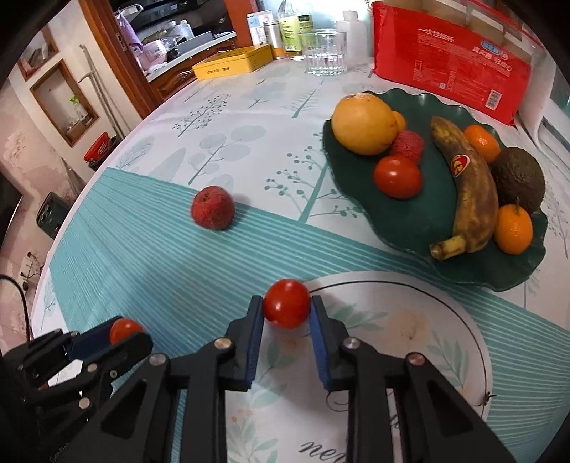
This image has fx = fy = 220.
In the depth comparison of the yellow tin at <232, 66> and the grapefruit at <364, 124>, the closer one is the grapefruit.
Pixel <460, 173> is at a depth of 12.1 centimeters.
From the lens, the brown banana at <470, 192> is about 10.7 centimeters away.
